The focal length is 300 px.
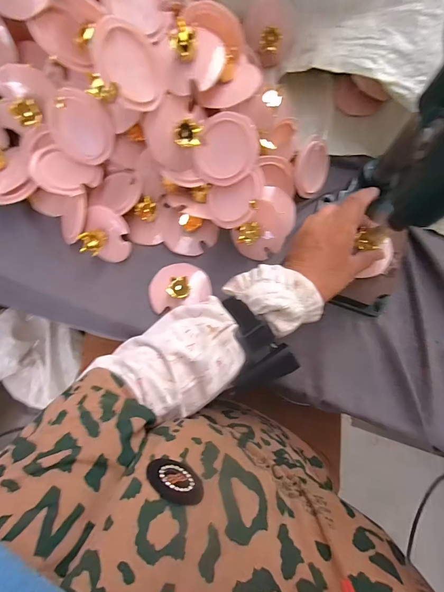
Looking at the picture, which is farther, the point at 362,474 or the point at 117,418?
the point at 362,474

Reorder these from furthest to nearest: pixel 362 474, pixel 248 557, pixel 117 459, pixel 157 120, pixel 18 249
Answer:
pixel 362 474
pixel 18 249
pixel 157 120
pixel 117 459
pixel 248 557

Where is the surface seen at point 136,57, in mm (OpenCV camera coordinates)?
(-84, -234, 297)

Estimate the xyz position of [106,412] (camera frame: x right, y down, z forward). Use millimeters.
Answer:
(-87, 88, 228)

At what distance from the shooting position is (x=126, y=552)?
15.4cm

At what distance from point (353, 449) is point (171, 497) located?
3.567 feet

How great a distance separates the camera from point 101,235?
1.184ft

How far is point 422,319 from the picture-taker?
0.392 metres

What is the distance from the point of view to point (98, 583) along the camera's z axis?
139mm

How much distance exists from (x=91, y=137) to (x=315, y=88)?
334 millimetres

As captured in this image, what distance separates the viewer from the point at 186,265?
15.46 inches

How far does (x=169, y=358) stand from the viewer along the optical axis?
0.892 ft

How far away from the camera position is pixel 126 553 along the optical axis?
0.505 ft

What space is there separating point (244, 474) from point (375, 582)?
10.8cm

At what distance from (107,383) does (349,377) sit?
0.286 m

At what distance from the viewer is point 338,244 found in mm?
306

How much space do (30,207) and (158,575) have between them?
0.427 meters

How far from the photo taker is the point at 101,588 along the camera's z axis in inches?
5.44

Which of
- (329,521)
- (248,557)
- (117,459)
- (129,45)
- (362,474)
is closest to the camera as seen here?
(248,557)

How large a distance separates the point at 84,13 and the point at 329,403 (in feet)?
1.699

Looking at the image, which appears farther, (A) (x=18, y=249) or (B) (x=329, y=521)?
(A) (x=18, y=249)

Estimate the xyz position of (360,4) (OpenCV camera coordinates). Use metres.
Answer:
(0.177, -0.373, 0.387)

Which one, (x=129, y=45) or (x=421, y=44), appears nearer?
(x=129, y=45)
